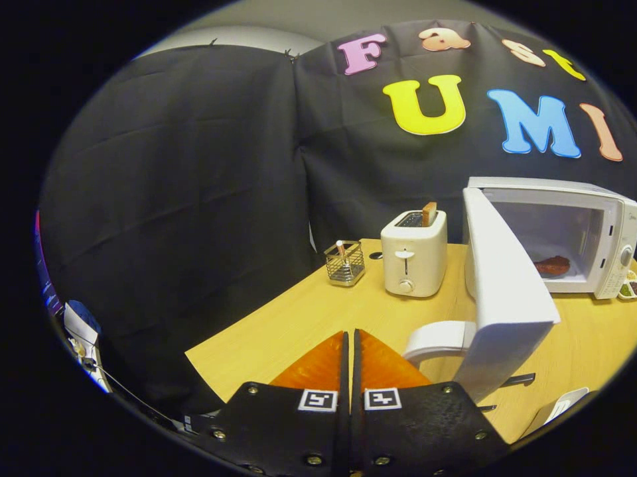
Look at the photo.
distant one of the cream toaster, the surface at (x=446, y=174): The surface at (x=446, y=174).
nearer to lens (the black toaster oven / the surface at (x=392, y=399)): Not found.
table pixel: (x=294, y=318)
